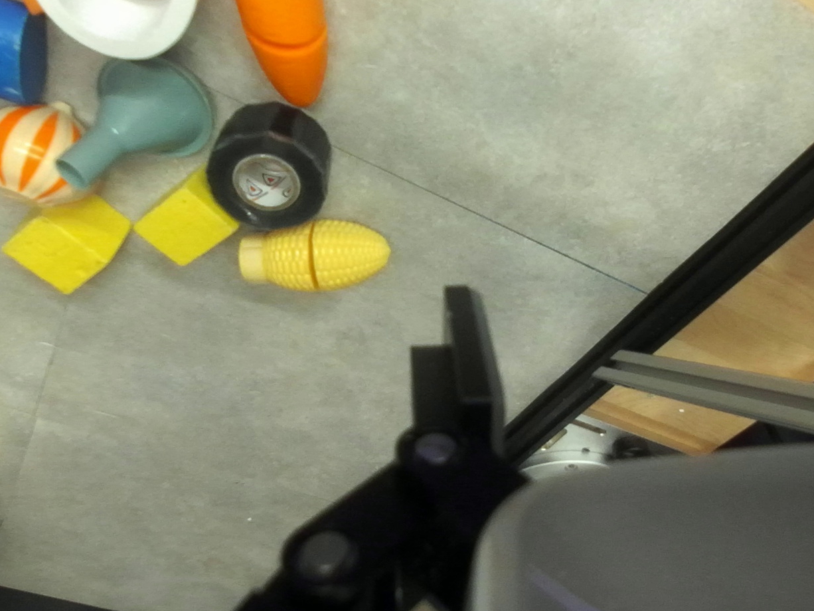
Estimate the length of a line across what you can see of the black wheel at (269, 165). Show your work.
True size ~ 5.3 cm
Opposite edges: (212, 152), (327, 179)
Apparent size = sqrt((327 - 212)**2 + (179 - 152)**2) = 118 px
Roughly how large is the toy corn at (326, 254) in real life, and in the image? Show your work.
True size ~ 7.9 cm
Opposite edges: (238, 258), (390, 252)
Apparent size = sqrt((390 - 238)**2 + (258 - 252)**2) = 152 px
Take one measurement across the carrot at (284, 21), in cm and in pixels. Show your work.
True size ~ 3.3 cm
Opposite edges: (244, 30), (324, 13)
Apparent size = sqrt((324 - 244)**2 + (30 - 13)**2) = 82 px
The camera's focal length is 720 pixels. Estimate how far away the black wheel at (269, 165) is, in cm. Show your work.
Distance from the camera = focal length * true size / apparent size = 720 * 5.3 / 118 = 32.3 cm
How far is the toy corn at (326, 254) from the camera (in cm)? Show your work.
Distance from the camera = focal length * true size / apparent size = 720 * 7.9 / 152 = 37.4 cm
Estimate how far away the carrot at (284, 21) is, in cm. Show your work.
Distance from the camera = focal length * true size / apparent size = 720 * 3.3 / 82 = 29.0 cm
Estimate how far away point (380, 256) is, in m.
0.372
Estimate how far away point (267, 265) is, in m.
0.369
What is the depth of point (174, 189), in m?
0.350
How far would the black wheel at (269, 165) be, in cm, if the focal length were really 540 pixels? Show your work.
Distance from the camera = focal length * true size / apparent size = 540 * 5.3 / 118 = 24.3 cm
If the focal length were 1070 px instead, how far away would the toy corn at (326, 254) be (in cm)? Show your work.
Distance from the camera = focal length * true size / apparent size = 1070 * 7.9 / 152 = 55.6 cm
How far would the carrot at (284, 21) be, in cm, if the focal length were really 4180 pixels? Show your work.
Distance from the camera = focal length * true size / apparent size = 4180 * 3.3 / 82 = 168.2 cm
